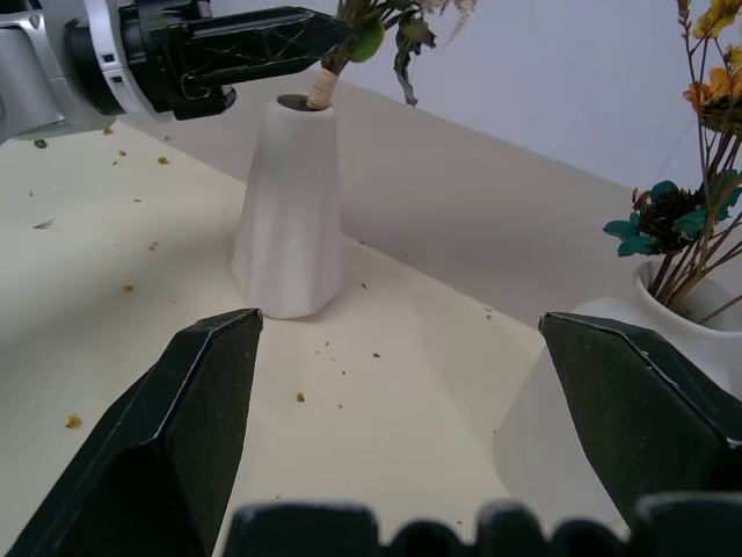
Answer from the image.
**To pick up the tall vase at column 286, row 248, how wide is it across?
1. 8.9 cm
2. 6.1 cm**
2.

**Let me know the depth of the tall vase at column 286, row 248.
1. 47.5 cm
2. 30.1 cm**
2.

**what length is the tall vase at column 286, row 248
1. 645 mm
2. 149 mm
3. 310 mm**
2.

